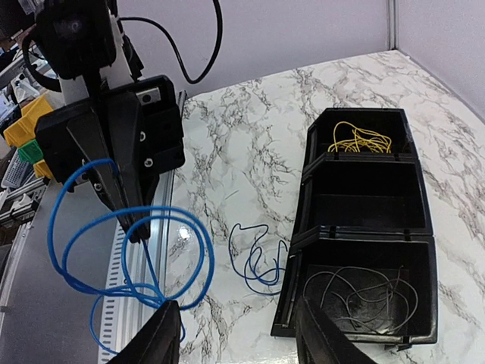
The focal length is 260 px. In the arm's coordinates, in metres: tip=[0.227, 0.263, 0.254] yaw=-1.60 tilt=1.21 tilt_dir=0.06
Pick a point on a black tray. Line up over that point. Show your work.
Black tray: pixel (388, 121)
Going straight down, the gripper lands at: (288, 353)
Offset right in the picture ≈ 0.225 m
Offset up in the picture ≈ 0.309 m
Picture right, in the arm's axes = (cos(yaw), sin(yaw)) = (cos(-1.60), sin(-1.60)) = (-0.029, -1.000)
Picture up, in the arm's axes = (-sin(yaw), cos(yaw)) = (1.000, -0.029)
Move = offset right × picture right + offset up × picture up = 0.225 × (-0.029, -1.000) + 0.309 × (1.000, -0.029) = (0.302, -0.234) m
Target = tip + move = (0.227, 0.263) + (0.302, -0.234) = (0.529, 0.029) m
Length of the move = √(0.302² + (-0.234)²) = 0.382 m
Lined up before the move (within 0.02 m)? 0.382 ≥ 0.02, so no
